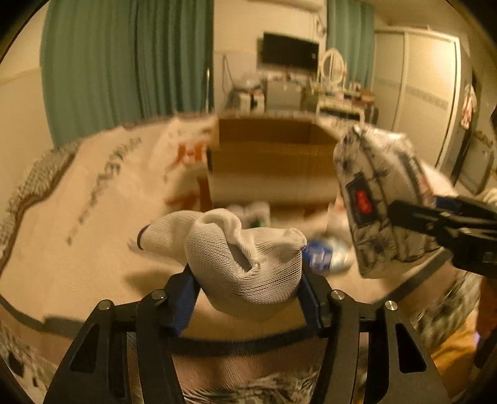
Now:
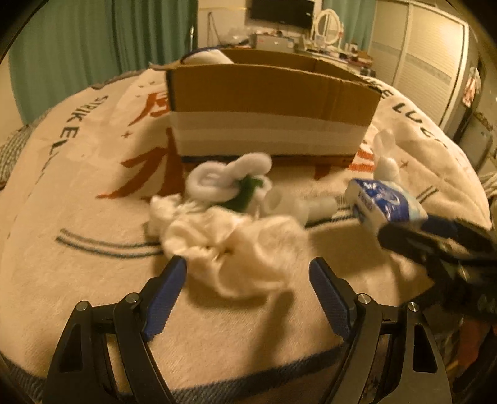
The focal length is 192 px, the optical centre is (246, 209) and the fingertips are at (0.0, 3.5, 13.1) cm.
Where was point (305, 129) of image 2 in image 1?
[295, 186]
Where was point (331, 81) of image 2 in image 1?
[310, 157]
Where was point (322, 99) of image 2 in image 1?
[304, 168]
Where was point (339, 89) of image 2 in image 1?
[317, 160]
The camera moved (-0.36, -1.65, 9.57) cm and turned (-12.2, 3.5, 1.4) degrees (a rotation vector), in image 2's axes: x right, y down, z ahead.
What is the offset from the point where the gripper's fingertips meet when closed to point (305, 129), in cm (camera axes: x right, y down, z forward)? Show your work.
In image 1: (295, 186)
Lens distortion: too large to triangulate
Estimated depth ≈ 16.8 cm
Right of the camera ≈ 5.8 cm
Down from the camera ≈ -7.7 cm
From the fingertips = (right, down, depth) − fingertips = (5.8, -7.7, 16.8) − (0.0, 3.5, 13.1) = (5.8, -11.2, 3.7) cm
If I closed now, would that point be between the fingertips? no
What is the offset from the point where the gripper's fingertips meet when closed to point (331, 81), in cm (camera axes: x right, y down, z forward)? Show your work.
In image 1: (310, 157)
Lens distortion: too large to triangulate
Estimated depth ≈ 13.0 cm
Right of the camera ≈ 7.6 cm
Down from the camera ≈ -11.3 cm
From the fingertips = (right, down, depth) − fingertips = (7.6, -11.3, 13.0) − (0.0, 3.5, 13.1) = (7.6, -14.8, -0.1) cm
If I closed now, would that point be between the fingertips? no
